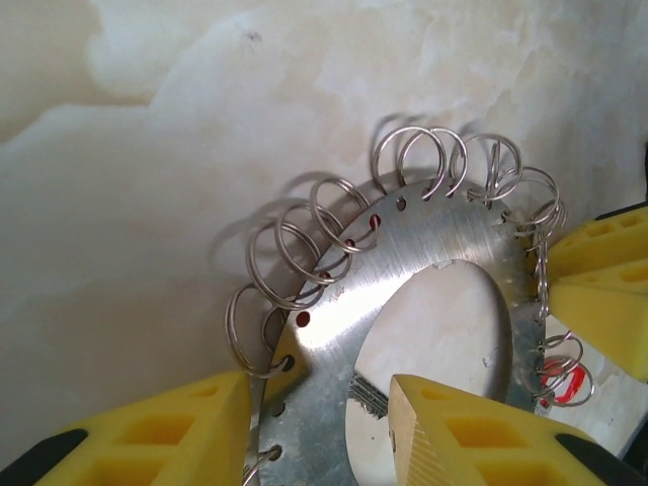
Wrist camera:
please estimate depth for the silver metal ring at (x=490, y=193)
151 millimetres.
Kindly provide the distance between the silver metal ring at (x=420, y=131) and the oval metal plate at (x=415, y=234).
33 millimetres.
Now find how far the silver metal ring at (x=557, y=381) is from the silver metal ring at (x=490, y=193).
101 millimetres.
